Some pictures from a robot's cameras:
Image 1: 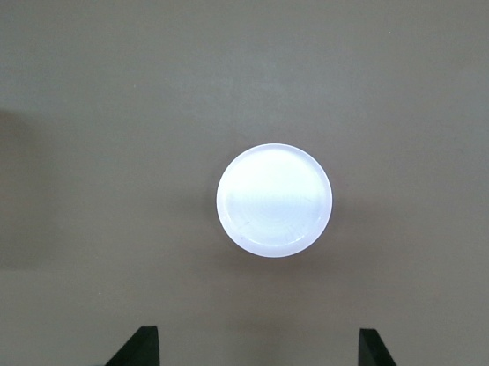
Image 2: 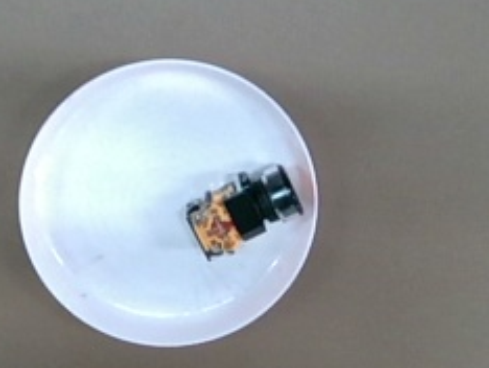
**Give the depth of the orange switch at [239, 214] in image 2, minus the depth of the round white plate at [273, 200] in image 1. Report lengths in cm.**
-7.4 cm

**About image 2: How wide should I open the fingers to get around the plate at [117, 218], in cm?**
18.4 cm

